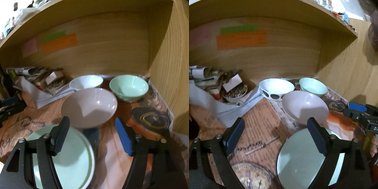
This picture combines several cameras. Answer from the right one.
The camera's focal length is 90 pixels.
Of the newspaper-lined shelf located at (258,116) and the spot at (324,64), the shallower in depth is the newspaper-lined shelf located at (258,116).
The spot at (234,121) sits 9.5 inches from the camera.
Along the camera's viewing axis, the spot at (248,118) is 10.4 inches out.
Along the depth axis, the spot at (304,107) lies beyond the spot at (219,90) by 3.3 inches.
